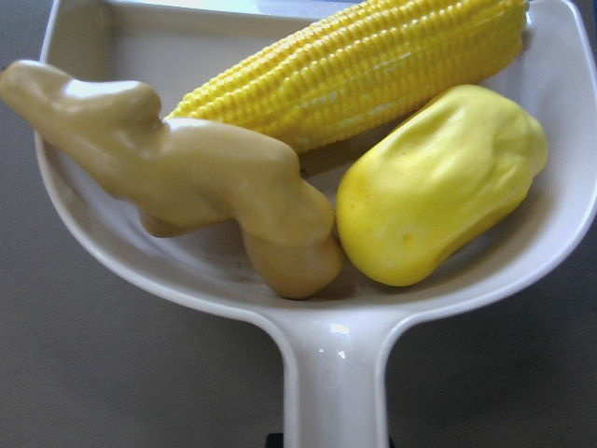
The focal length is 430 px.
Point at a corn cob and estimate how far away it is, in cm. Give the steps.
Location: (367, 64)
Opposite edges: (328, 17), (377, 125)
Span in pixels = sqrt((377 - 328)^2 + (125 - 17)^2) = 119 px
Physical span: about 4.8 cm
Distance from the camera = focal length * physical span / span in pixels = 430 * 4.8 / 119 = 17.3 cm
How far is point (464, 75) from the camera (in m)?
0.187
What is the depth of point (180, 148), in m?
0.139
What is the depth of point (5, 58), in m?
0.221
